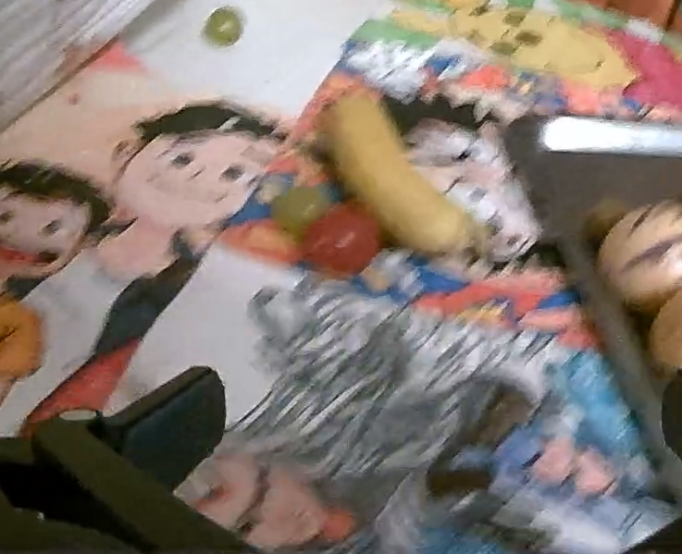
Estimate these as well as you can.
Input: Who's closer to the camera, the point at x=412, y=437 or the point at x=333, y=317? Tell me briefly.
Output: Going with the point at x=412, y=437.
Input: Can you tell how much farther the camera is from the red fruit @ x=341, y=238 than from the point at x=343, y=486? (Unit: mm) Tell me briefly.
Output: Looks like 65mm.
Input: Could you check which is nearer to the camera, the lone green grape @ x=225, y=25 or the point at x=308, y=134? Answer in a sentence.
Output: The point at x=308, y=134 sits closer.
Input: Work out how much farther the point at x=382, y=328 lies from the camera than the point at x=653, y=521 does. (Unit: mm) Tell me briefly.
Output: 57mm, approximately.
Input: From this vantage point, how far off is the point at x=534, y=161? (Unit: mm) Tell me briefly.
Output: About 368mm from the camera.
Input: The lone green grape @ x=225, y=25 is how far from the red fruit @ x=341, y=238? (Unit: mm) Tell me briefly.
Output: Roughly 241mm.
